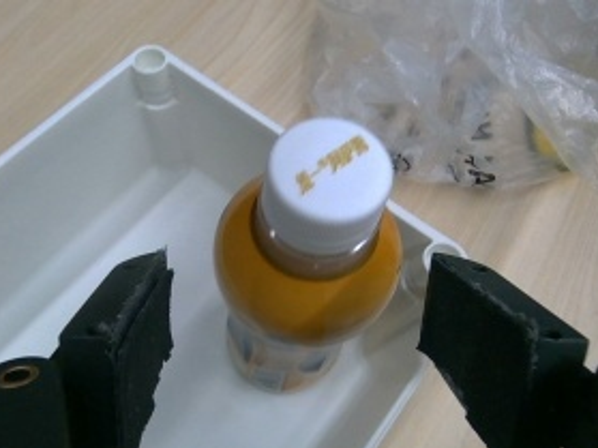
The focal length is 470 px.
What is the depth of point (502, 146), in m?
0.30
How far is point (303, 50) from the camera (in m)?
0.35
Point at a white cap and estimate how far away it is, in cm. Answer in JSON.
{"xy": [329, 183], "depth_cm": 10.8}
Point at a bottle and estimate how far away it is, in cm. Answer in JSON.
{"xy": [309, 247], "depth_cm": 11.5}
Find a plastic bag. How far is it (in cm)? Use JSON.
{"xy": [549, 78], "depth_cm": 21.8}
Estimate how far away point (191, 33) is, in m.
0.35
